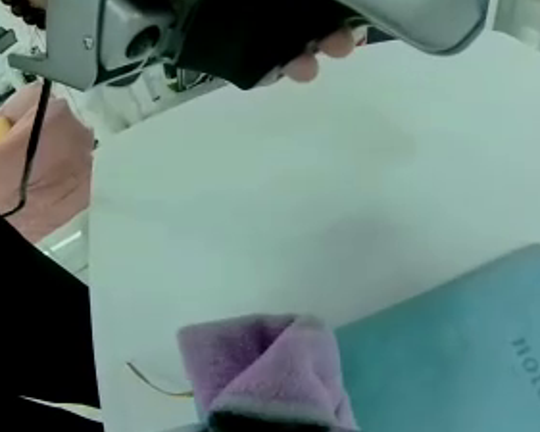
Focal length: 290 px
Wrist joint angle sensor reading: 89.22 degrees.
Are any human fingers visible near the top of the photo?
Yes, human fingers are visible near the top of the photo.
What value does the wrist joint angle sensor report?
The wrist joint angle sensor reports 89.22 degrees.
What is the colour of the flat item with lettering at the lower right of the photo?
The flat item is teal blue.
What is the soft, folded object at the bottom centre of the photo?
It appears to be a piece of purple cloth.
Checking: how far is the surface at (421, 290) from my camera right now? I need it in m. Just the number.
0.144
